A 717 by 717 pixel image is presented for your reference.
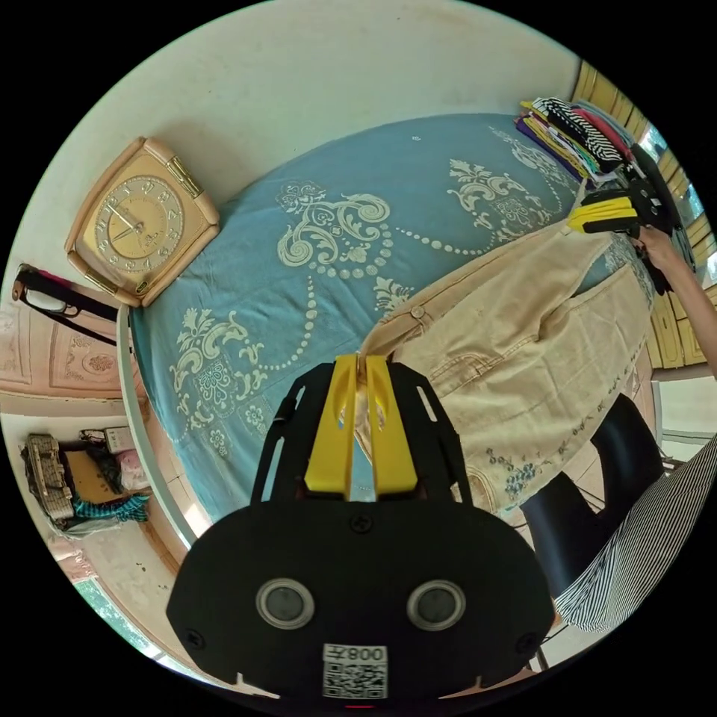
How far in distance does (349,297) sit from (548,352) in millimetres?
458

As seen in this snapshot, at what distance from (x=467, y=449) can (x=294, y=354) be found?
15.46 inches

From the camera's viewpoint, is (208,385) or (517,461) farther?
(208,385)

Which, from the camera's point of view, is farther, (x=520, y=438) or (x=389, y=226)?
(x=389, y=226)

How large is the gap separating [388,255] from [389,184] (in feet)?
0.804

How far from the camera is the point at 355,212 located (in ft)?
1.454

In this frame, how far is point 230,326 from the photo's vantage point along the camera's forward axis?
457mm

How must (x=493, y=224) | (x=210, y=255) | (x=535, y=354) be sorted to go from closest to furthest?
(x=535, y=354)
(x=493, y=224)
(x=210, y=255)

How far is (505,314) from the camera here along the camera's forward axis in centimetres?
36.4

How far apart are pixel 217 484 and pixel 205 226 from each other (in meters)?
0.741

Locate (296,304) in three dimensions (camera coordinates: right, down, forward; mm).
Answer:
(-140, -131, 440)

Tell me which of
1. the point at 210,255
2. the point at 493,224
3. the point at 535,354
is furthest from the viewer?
the point at 210,255

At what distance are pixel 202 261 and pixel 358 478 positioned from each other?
0.736 m

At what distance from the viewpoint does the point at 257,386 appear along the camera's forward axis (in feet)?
1.424

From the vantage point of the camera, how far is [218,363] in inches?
17.80

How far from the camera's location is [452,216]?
414 millimetres

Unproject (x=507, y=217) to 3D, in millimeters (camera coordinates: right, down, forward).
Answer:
(396, -392, 397)

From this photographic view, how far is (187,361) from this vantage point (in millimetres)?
463

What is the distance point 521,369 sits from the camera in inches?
13.21

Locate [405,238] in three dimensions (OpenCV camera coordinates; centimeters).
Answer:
(10.4, -28.5, 42.3)

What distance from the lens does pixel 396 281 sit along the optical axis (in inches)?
16.46

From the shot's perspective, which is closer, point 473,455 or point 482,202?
point 473,455

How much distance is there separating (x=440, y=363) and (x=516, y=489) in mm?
321
